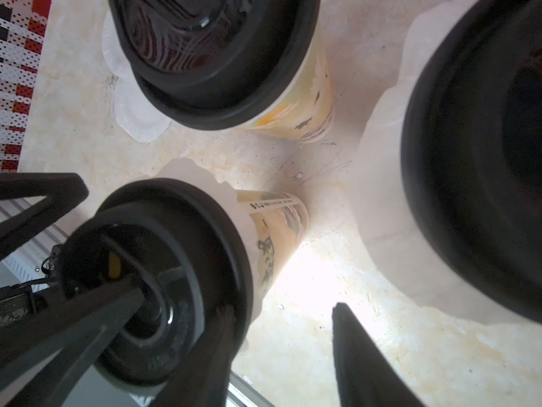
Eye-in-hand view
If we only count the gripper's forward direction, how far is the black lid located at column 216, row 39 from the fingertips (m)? 0.033
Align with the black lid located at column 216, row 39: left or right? left
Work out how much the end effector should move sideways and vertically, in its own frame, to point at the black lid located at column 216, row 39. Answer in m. left by 0.024; up by 0.094
